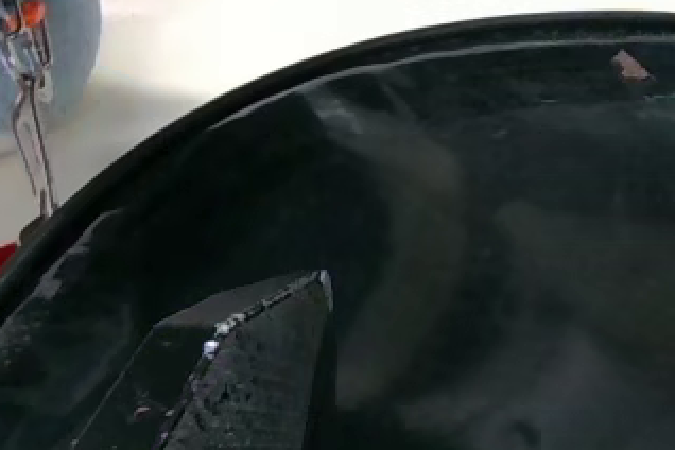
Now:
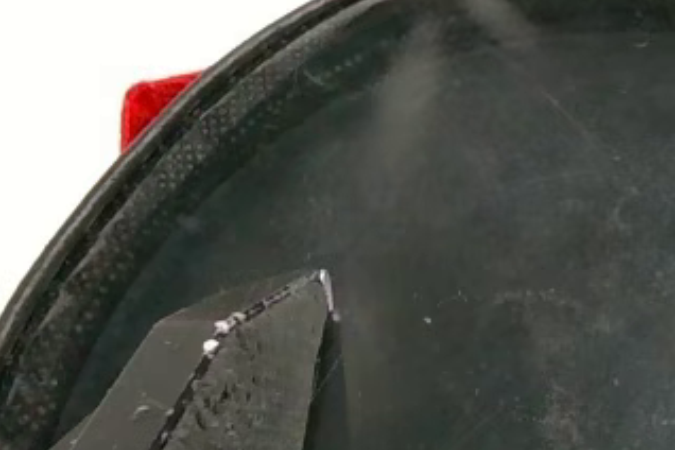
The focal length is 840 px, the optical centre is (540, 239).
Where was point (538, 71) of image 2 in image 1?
[413, 187]
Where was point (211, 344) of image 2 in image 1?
on the gripper
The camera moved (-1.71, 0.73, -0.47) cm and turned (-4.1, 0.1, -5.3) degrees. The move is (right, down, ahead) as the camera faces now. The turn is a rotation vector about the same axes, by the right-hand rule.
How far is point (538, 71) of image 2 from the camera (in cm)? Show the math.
In image 1: (413, 187)
Lens distortion: small
Without the rotation = (413, 187) rotated by (4.1, -0.1, 5.3) degrees = (419, 115)
Parallax in x = 419 - 538 = -119 px
Pixels from centre = 419 - 540 = -121 px
Depth = (focal length * move right - pixels from centre * move ahead) / parallax = (840 * (-1.71) - (-121) * (-0.47)) / (-119) = (-1436.4 - 56.87) / (-119) = -1493.27 / (-119) = 12.5 cm
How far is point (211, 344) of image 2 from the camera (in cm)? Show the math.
In image 1: it moves with the camera, so can't triangulate
Depth by eye ≈ 7.3 cm
